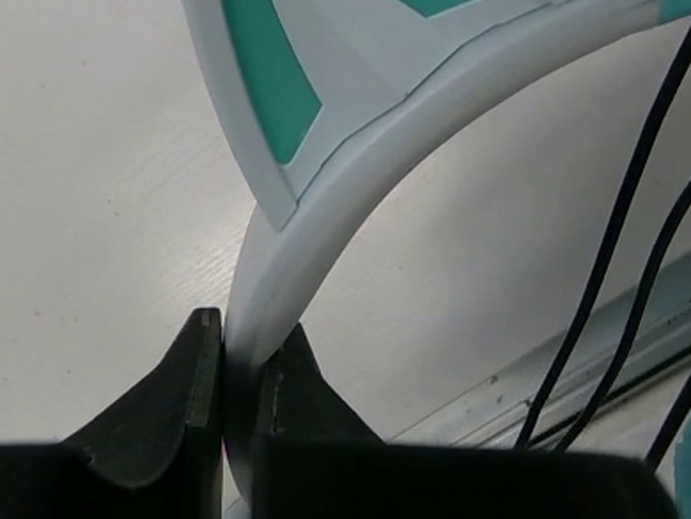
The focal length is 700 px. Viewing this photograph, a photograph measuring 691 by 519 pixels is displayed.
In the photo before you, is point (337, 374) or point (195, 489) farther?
point (337, 374)

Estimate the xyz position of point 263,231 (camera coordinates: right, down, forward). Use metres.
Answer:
(-0.013, -0.004, 0.107)

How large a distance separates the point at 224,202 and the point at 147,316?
0.260ft

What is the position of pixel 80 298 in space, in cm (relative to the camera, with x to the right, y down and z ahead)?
(-15.3, 2.3, 38.9)

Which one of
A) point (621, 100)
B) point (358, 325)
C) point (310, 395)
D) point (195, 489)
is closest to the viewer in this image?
point (195, 489)

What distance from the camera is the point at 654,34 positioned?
0.32m

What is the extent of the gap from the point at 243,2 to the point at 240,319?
0.165ft

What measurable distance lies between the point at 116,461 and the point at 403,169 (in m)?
0.05

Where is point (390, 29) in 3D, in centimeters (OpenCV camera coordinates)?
(0.5, -2.8, 8.6)

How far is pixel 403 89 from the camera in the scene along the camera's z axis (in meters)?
0.09

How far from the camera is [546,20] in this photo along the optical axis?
84 millimetres

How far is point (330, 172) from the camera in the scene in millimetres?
96

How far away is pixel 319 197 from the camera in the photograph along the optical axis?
0.10 metres

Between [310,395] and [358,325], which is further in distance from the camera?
[358,325]

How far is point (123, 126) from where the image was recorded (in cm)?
36.9

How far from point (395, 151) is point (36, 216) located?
1.139 feet

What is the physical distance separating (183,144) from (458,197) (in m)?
0.14

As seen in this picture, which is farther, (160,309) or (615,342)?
(160,309)

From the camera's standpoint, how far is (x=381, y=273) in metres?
0.35

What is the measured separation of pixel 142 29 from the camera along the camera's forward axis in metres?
0.36

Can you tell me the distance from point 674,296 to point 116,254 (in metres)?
0.28

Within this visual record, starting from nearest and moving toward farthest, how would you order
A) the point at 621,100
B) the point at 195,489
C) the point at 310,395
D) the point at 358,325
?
the point at 195,489, the point at 310,395, the point at 621,100, the point at 358,325

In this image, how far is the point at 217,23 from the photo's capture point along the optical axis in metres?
0.08
